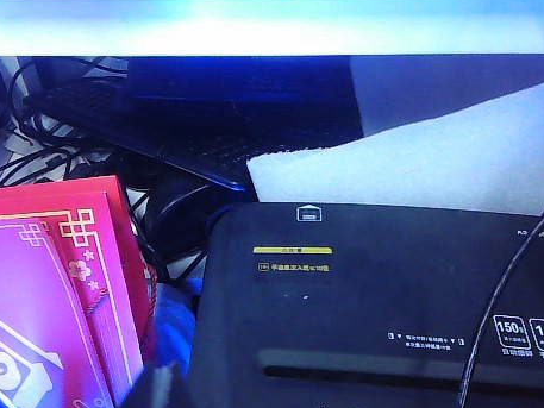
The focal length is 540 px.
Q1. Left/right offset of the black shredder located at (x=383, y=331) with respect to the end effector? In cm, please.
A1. 13.4 to the right

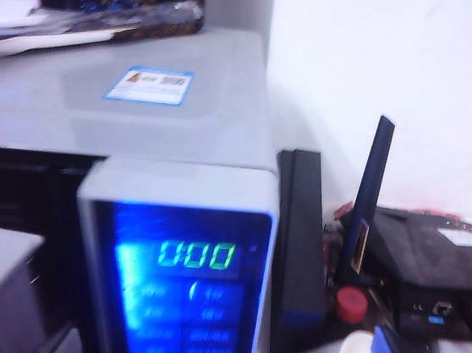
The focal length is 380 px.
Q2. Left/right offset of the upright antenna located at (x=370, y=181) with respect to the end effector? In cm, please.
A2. 11.3 to the right

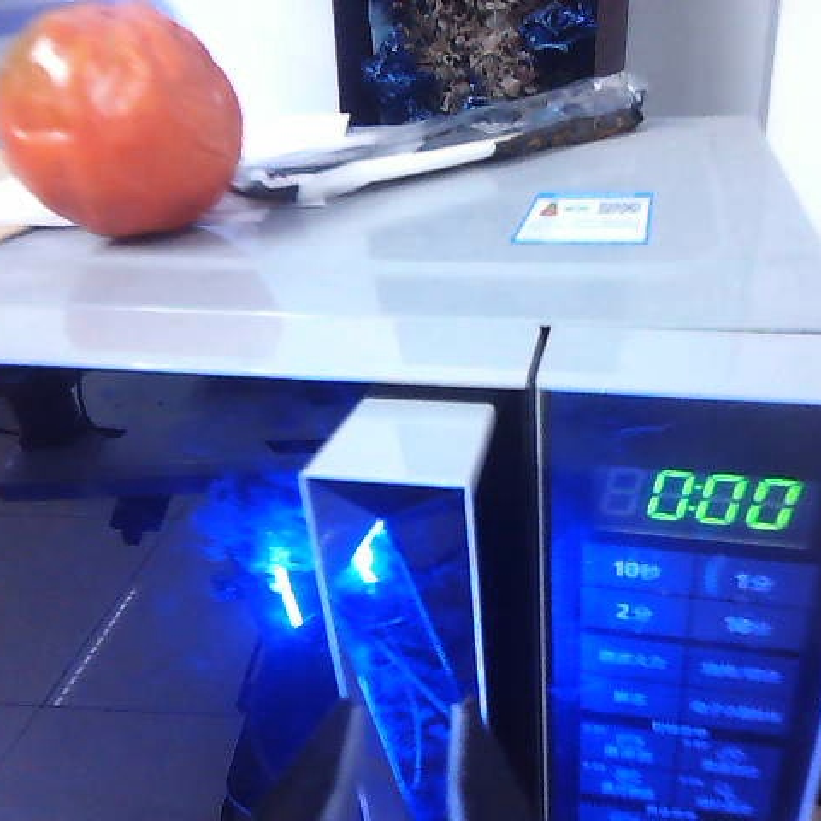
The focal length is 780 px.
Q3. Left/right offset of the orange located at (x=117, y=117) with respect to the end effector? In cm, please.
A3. 10.7 to the left

